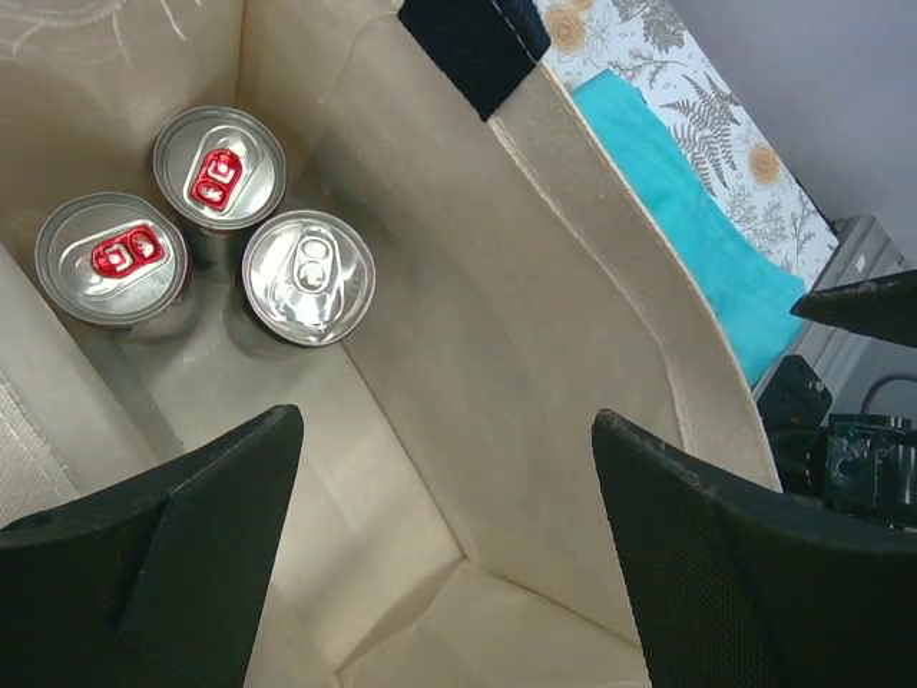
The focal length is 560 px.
- sideways move to the silver-topped can near (x=218, y=158): 9 cm left
- the bag near (x=536, y=307) left or right of hand: Right
- the bag near (x=536, y=307) offset from the jaw tips along pointing direction: 7 cm
- axial distance tip to the silver-topped can near (x=218, y=158): 12 cm
